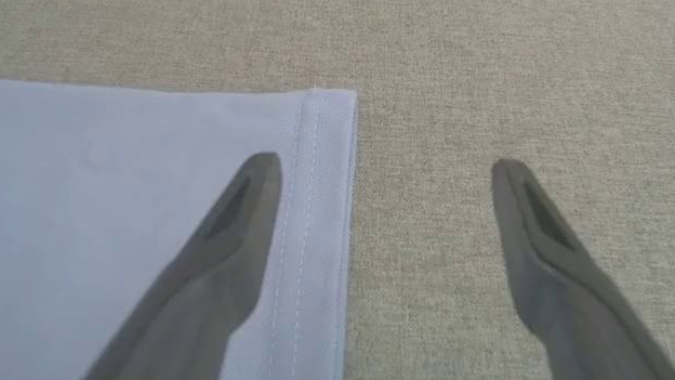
Q1. What's the depth to pixel (345, 54)? A rough figure will do.
A1. 206 millimeters.

Q2. Need the closer of pixel (440, 7) and pixel (206, 109) to the camera.
A2. Pixel (206, 109).

Q3. How far does pixel (76, 99) lie from the point of view of this shot? A rough figure will do.
A3. 195 millimeters.

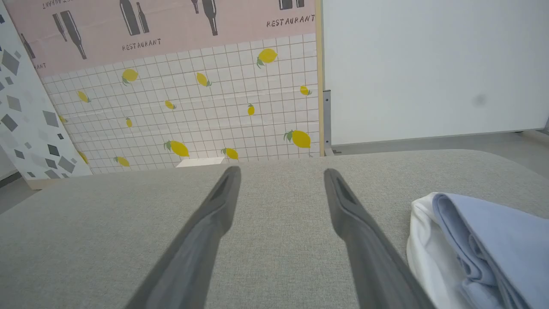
Q4. What's the depth to pixel (442, 188)? A rough figure will do.
A4. 302 millimeters.

Q5. Need the closer of pixel (376, 84) and pixel (510, 255) to the camera.
A5. Pixel (510, 255).

Q6. How far does pixel (40, 225) lie from the point of view of this shot? A rough figure will do.
A6. 342 millimeters.

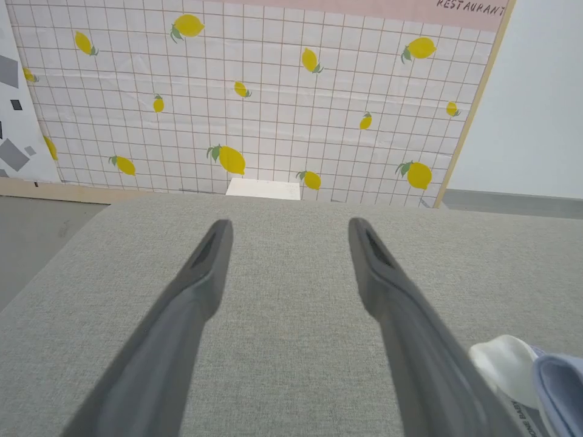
Q7. What's the depth to pixel (333, 256)? A rough figure will do.
A7. 327 millimeters.

Q8. Need the closer of pixel (215, 420) and pixel (381, 220) to the camera.
A8. Pixel (215, 420).

Q9. How far does pixel (303, 191) lie from the point of view of this shot? A rough figure will do.
A9. 935 millimeters.

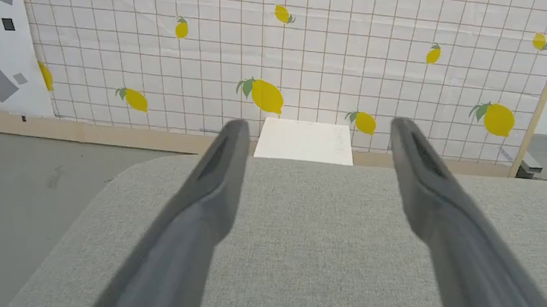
Q10. What's the depth to pixel (450, 13)? A rough figure will do.
A10. 714 millimeters.

Q11. Need the closer of pixel (380, 182) and pixel (35, 20) to the camera.
A11. Pixel (380, 182).

Q12. How far does pixel (282, 125) lie from the point of view of this shot? A rough figure will do.
A12. 886 millimeters.

